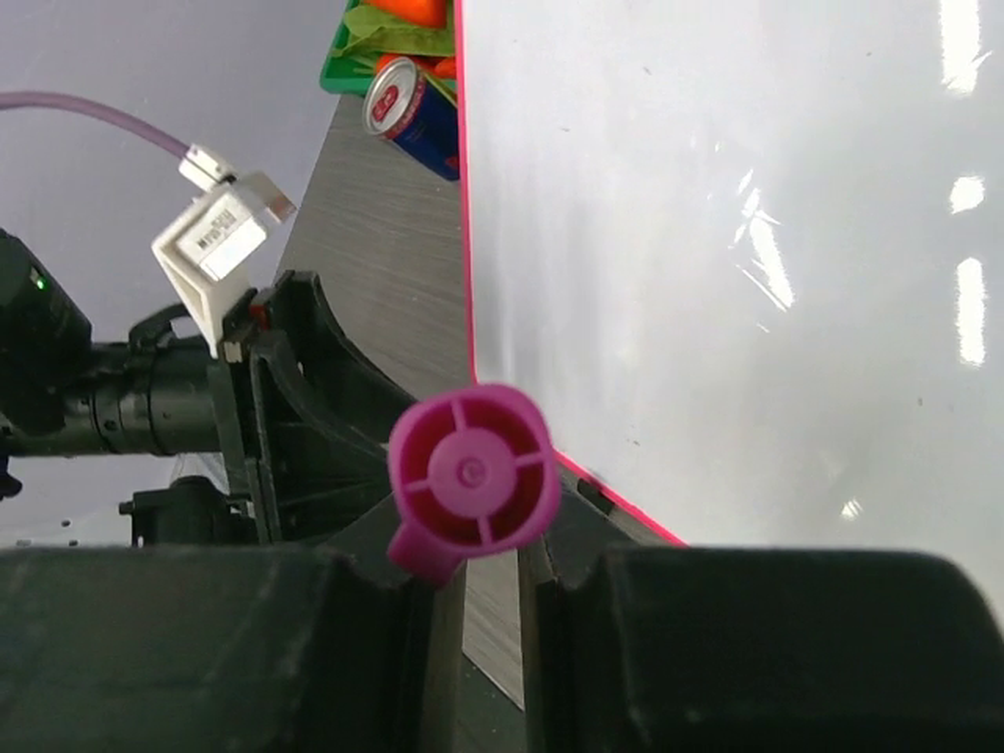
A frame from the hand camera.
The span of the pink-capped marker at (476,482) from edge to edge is 1.8 cm.
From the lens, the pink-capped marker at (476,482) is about 6.7 cm away.
